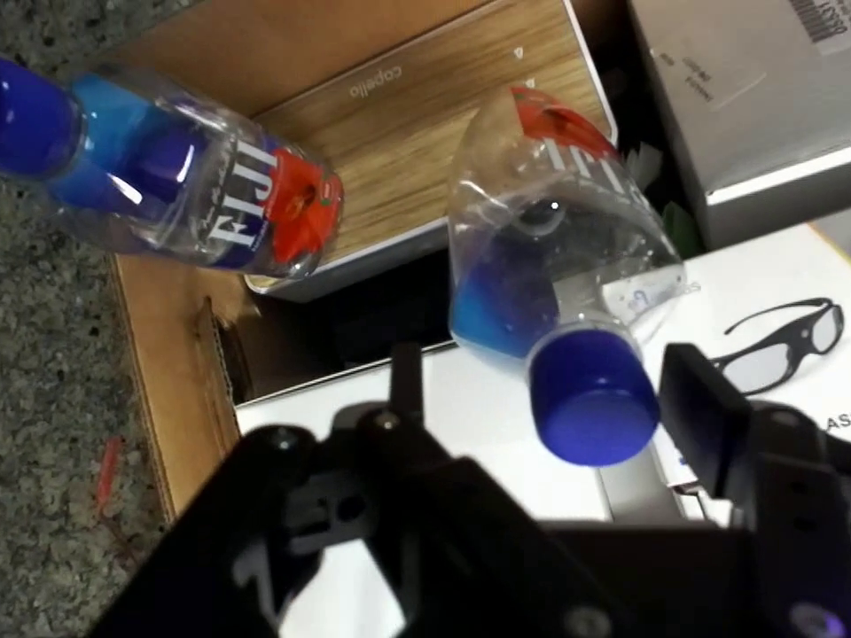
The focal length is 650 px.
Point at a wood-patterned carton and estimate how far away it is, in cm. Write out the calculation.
Position in the image: (406, 143)
Edge pixels: (369, 59), (443, 215)
Apparent size = √((443 − 369)² + (215 − 59)²) = 173 px
True size ≈ 9.0 cm
Distance = focal length × true size ÷ apparent size = 650 × 9.0 ÷ 173 = 33.8 cm
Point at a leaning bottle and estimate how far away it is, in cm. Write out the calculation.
Position in the image: (548, 240)
Edge pixels: (472, 352), (649, 204)
Apparent size = √((649 − 472)² + (352 − 204)²) = 231 px
True size ≈ 7.2 cm
Distance = focal length × true size ÷ apparent size = 650 × 7.2 ÷ 231 = 20.3 cm
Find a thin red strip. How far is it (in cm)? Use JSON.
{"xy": [110, 475], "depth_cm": 42.2}
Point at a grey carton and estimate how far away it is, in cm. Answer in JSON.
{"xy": [815, 98], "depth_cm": 24.9}
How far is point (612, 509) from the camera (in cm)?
25.1
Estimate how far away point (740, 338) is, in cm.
23.6
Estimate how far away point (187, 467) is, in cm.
26.4
